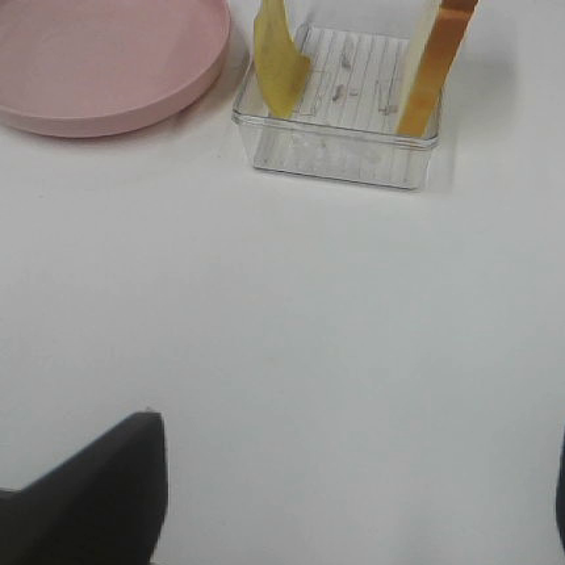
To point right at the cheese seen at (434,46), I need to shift 47 mm right and 69 mm up.
